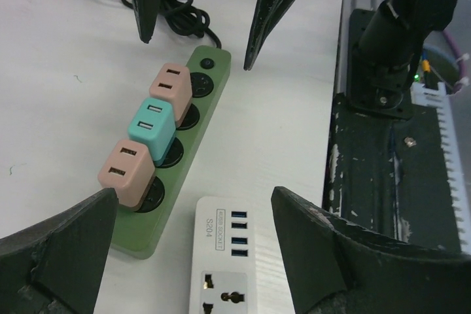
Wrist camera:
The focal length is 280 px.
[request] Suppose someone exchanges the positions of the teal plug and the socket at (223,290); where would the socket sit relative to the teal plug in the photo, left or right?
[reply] left
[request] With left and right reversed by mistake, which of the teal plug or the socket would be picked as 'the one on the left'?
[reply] the socket
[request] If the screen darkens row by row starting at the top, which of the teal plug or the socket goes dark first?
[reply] the teal plug
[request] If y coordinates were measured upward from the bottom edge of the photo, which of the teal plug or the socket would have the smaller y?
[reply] the socket
